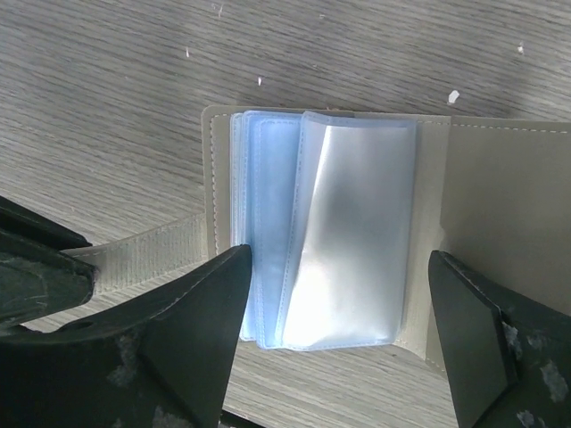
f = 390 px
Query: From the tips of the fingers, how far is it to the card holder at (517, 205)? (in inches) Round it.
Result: Close to 3 in.
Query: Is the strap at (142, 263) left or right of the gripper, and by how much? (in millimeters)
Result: Something like 68 mm left.
